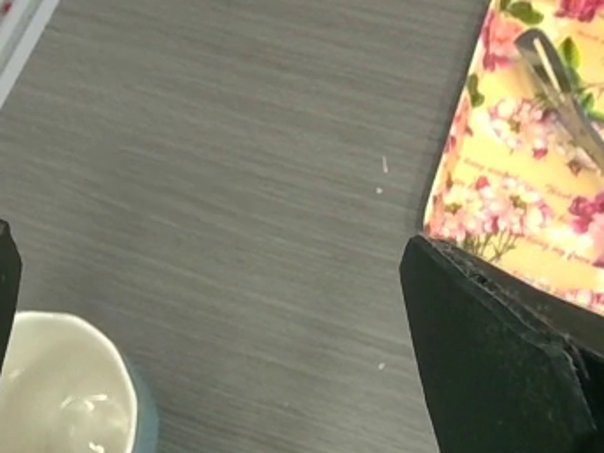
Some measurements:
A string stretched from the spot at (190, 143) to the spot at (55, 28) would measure 13 centimeters.
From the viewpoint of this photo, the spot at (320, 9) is 46 centimeters away.
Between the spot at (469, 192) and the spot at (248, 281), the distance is 14 centimeters.
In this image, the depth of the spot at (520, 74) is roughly 44 centimeters.
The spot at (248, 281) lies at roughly 39 centimeters from the camera.
